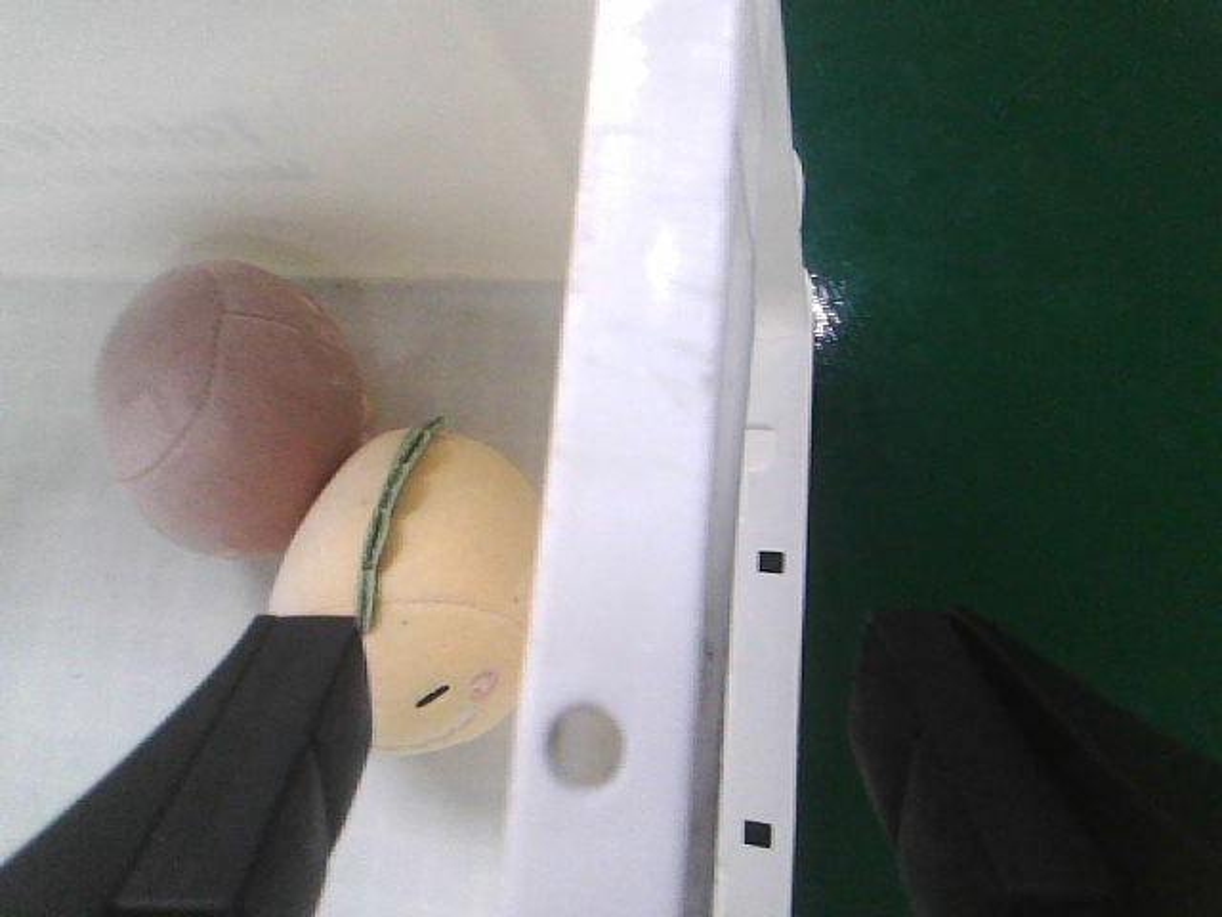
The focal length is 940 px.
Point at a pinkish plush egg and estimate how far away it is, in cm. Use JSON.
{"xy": [231, 392], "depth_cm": 26.0}
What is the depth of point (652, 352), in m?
0.086
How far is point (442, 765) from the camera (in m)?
0.296
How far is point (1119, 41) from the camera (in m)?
0.330
